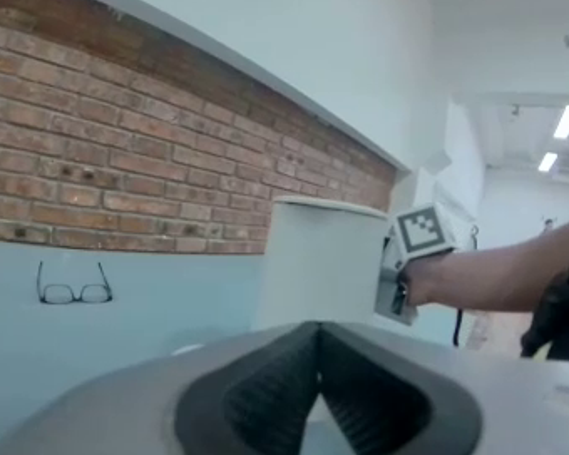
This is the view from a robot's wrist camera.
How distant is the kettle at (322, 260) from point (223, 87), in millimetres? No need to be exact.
Roughly 794 mm.
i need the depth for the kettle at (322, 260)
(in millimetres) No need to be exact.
Roughly 230 mm.
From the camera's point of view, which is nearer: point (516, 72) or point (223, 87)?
Point (223, 87).
